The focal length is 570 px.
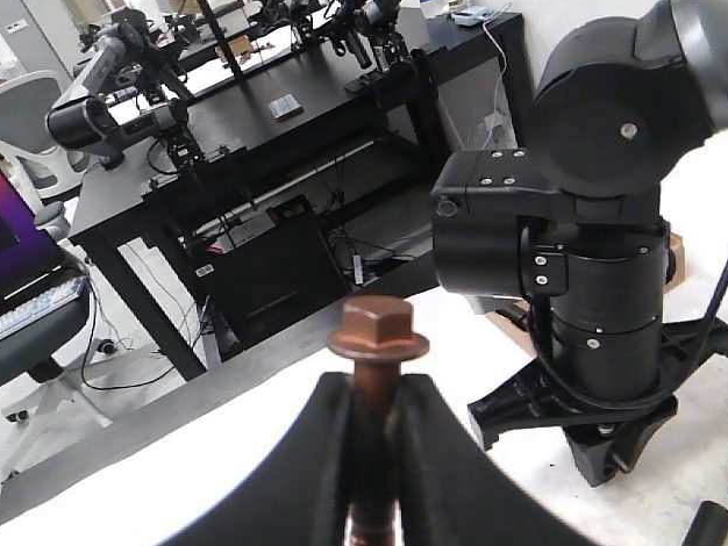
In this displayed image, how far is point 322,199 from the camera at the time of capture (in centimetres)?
254.1

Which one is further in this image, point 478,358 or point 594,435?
point 478,358

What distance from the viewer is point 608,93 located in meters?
0.22

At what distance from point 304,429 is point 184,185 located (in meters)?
1.28

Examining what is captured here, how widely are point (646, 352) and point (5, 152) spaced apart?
116.01 inches

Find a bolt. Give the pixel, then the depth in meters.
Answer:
(378, 338), 0.104 meters

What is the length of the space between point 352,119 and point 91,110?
1.908 feet

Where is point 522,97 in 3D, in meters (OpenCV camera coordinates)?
(0.419, -0.466, 1.504)

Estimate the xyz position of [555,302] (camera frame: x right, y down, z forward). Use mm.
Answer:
(98, 15, 297)

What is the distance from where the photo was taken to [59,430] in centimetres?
204.4

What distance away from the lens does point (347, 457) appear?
0.10m

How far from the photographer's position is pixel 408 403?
10.1 centimetres

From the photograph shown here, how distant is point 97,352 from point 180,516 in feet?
6.43

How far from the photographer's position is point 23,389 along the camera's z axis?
91.09 inches

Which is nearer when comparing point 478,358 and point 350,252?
point 478,358

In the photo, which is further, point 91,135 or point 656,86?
point 91,135

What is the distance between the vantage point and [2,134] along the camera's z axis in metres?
2.55

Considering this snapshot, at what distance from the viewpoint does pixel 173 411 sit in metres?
0.62
